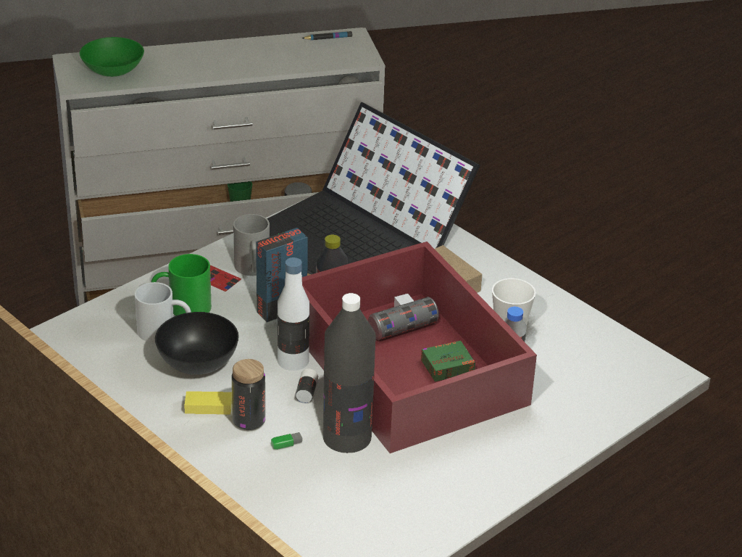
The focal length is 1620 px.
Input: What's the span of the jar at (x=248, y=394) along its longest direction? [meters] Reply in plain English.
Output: I make the jar at (x=248, y=394) about 0.13 m.
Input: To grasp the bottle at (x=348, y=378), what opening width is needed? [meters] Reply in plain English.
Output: About 0.09 m, judging by the image.
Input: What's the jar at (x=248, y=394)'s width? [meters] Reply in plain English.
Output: About 0.06 m.
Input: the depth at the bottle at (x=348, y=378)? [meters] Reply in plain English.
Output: The camera is 2.79 m from the bottle at (x=348, y=378).
